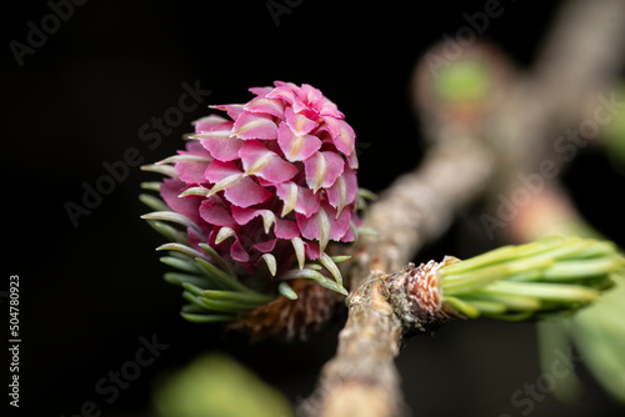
Question: What depth would a depth sensor at the camera report for the pink larch cone at [266, 186]?
A. 0.14m B. 0.06m C. 0.09m
Answer: B

